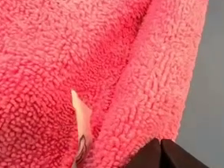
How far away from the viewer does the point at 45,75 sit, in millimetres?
Roughly 129 mm
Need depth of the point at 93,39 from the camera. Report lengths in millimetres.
Roughly 152 mm
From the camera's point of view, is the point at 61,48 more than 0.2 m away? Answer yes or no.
No
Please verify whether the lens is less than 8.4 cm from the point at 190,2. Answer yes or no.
No
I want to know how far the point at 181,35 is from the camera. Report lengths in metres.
Roughly 0.135 m
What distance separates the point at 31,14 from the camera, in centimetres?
Roughly 14.3 cm
